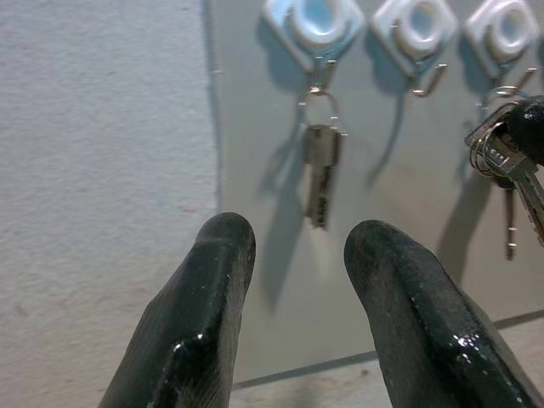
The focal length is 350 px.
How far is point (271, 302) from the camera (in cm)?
20.4
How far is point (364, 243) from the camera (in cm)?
9.2
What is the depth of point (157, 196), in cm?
17.3
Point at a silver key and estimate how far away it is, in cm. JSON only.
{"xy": [321, 138], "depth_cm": 16.4}
